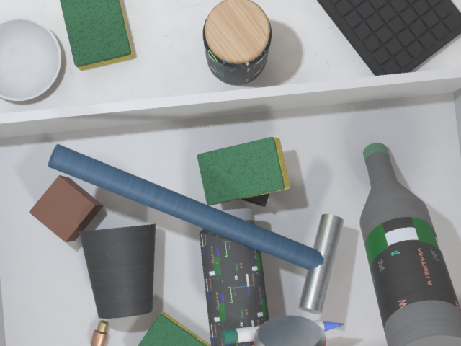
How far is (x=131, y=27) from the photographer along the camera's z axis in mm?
956

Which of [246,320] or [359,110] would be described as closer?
[246,320]

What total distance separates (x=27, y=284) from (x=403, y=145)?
1.614ft

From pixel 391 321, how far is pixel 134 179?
0.288m

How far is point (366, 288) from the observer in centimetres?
93.5

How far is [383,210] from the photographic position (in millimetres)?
810

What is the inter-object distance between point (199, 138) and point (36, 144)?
20.3 cm

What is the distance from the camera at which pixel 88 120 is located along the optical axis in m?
0.875

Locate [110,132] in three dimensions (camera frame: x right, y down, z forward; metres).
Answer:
(-0.149, -0.050, 0.946)

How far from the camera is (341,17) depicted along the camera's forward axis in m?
0.942

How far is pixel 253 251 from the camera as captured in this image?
2.767 feet

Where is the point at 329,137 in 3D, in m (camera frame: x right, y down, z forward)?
(0.123, -0.044, 0.945)

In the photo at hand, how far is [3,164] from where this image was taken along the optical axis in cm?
94.4

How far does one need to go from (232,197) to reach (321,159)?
0.482ft

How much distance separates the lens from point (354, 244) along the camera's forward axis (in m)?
0.938

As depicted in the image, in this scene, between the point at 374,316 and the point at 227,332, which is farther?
the point at 374,316

